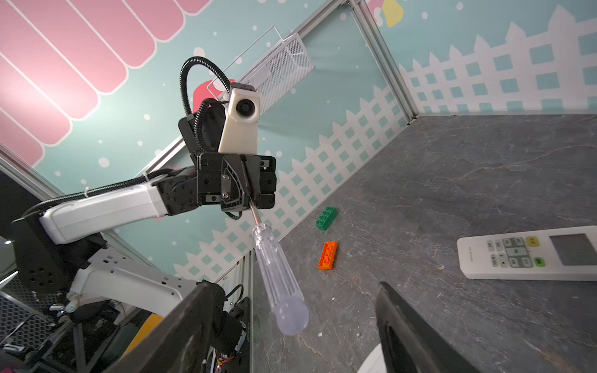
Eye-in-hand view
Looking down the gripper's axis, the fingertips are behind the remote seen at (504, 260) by 0.121 meters.
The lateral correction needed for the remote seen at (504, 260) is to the right.
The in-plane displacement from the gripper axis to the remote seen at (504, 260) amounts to 0.260 meters right and 0.111 meters down.
